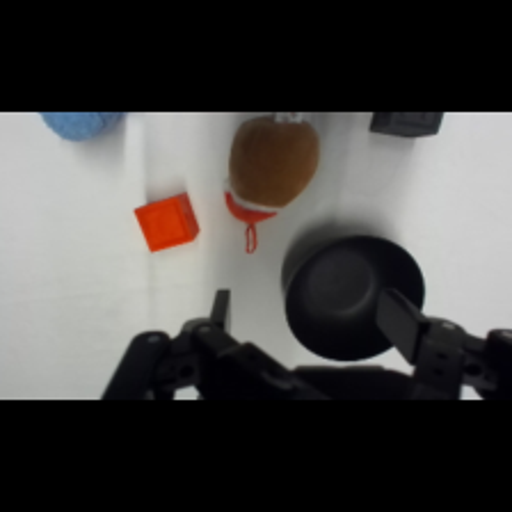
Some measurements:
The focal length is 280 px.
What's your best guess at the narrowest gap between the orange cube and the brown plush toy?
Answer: Approximately 0.042m.
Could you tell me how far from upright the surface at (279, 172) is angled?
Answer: Approximately 73°.
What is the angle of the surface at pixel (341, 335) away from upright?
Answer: Approximately 26°.
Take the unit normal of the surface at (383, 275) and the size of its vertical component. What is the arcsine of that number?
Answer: Approximately 40°.
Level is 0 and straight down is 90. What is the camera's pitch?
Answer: Approximately 73°.
